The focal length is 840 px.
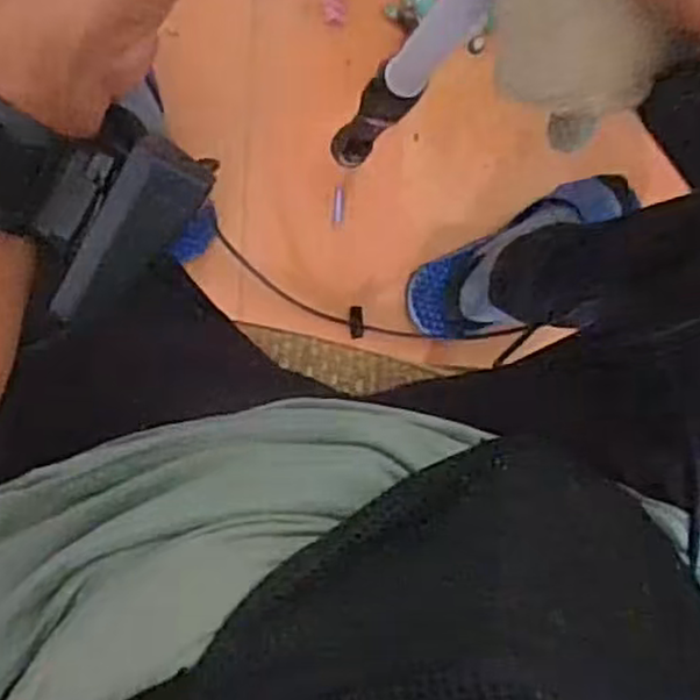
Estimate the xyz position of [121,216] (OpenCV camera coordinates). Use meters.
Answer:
(-0.077, -0.045, 0.280)

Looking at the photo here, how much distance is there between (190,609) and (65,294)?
4.75 inches

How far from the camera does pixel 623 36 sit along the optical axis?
33.4cm

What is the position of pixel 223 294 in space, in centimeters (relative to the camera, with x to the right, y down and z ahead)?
(-12.2, -5.3, 80.9)

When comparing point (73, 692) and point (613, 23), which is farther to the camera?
point (613, 23)

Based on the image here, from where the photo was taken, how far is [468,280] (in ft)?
2.679

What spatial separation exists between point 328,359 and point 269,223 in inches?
12.76

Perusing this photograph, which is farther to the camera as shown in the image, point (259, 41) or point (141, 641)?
point (259, 41)

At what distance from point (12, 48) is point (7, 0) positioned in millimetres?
13

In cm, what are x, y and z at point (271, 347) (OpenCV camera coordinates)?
(-5.2, -0.2, 55.1)

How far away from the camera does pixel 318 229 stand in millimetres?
862

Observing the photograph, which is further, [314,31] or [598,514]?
[314,31]

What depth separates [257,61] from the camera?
0.853m

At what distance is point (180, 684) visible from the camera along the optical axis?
28.0 cm

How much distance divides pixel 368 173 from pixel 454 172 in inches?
3.74

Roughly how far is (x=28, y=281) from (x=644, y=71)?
25.1cm

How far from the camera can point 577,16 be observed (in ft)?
1.114

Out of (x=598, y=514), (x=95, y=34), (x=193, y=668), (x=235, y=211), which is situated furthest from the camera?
(x=235, y=211)

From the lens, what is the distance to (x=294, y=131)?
85.7cm

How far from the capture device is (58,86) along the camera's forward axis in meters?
0.255

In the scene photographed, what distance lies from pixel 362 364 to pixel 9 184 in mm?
343

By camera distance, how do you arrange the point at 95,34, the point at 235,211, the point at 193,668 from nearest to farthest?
the point at 95,34, the point at 193,668, the point at 235,211

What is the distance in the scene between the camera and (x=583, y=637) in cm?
28.7
